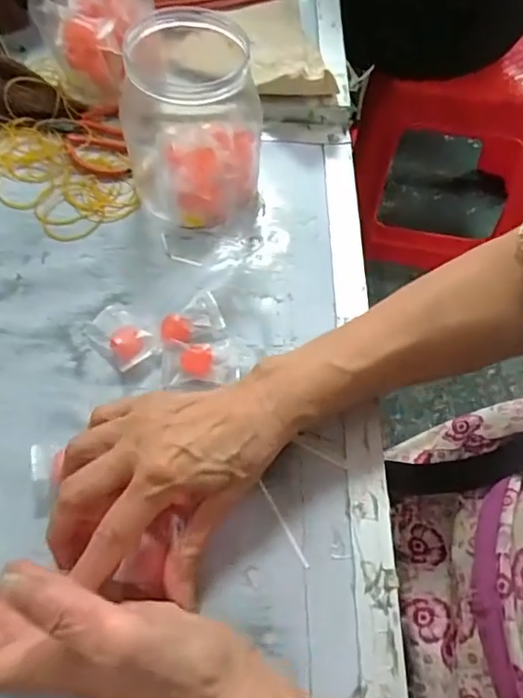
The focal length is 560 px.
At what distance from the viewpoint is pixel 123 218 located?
0.448m

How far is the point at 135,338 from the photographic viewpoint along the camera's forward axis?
39.1 centimetres

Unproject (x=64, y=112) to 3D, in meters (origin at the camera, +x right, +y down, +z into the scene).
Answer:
(-0.173, -0.208, 0.487)

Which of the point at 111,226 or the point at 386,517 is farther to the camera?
the point at 111,226

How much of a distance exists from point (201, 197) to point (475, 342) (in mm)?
224

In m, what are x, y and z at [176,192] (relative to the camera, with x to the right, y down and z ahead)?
(-0.063, -0.117, 0.412)

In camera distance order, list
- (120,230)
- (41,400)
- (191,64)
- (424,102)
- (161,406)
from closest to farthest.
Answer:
(161,406) → (41,400) → (120,230) → (191,64) → (424,102)

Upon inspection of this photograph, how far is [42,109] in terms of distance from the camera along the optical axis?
0.489 meters

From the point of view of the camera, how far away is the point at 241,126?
0.425m

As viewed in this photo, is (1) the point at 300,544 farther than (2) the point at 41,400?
No

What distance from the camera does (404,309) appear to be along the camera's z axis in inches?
13.52

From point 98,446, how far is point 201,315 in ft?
0.375

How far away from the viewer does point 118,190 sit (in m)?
0.458

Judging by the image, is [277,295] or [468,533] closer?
[468,533]

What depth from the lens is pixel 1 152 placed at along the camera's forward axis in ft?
1.573

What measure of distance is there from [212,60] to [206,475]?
0.378 metres

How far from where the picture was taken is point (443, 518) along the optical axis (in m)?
0.403

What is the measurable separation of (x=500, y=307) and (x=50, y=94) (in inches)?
16.55

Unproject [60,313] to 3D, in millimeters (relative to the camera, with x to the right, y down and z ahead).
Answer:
(-146, -26, 415)

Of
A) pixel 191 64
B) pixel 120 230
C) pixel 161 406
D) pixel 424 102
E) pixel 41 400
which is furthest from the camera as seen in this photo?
pixel 424 102

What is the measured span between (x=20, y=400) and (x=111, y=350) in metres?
0.068

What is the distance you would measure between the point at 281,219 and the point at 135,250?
0.395ft

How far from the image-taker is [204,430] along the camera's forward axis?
0.320 meters
